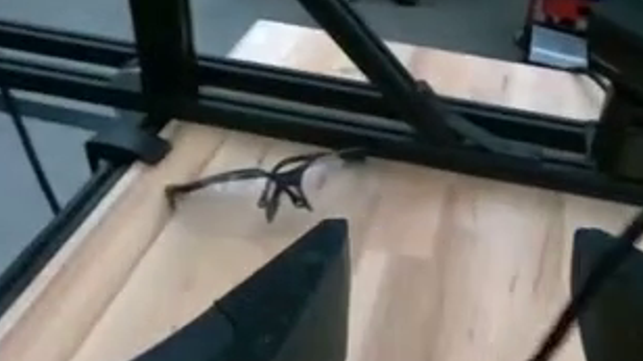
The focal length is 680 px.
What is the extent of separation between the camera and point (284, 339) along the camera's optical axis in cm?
6.9

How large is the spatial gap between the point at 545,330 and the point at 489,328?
3.4 centimetres

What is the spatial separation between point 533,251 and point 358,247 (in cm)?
11.8

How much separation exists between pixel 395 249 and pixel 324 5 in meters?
0.172

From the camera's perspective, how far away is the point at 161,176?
504 mm

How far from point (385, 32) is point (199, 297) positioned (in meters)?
1.938

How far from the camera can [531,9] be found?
2.038 metres

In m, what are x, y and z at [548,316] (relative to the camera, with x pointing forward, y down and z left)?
(0.405, 0.083, -0.139)

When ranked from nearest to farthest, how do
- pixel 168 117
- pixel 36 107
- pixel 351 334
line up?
pixel 351 334 → pixel 168 117 → pixel 36 107

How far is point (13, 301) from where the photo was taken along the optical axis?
1.370 ft

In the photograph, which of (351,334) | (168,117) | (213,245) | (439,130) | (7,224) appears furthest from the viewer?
(7,224)

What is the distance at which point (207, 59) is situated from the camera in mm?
591

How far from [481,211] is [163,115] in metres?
0.261

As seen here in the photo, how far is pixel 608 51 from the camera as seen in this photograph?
0.432 meters

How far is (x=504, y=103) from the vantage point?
22.88 inches

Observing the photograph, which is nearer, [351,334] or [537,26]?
[351,334]

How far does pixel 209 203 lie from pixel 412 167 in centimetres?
15.1

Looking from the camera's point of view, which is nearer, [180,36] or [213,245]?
[213,245]

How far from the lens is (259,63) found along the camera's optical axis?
23.09 inches

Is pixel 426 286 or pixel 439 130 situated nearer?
pixel 426 286

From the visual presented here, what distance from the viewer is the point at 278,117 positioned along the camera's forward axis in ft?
1.755

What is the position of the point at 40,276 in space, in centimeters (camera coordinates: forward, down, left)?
(43.2, 5.7, 16.6)

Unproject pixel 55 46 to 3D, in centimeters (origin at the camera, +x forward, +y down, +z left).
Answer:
(61.6, -11.8, 23.1)
